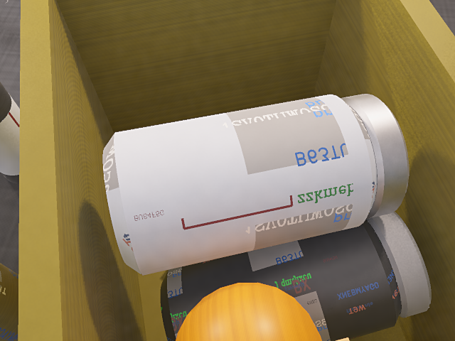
From where the camera sits, does the spot at x=439, y=50 lie nearer than the jar @ x=252, y=179? Yes or no?
=> no
What's the distance between the spot at x=439, y=50 and the jar @ x=252, y=179?
=> approximately 10.9 cm
What's the camera's distance to the spot at x=422, y=26?
=> approximately 20.3 cm
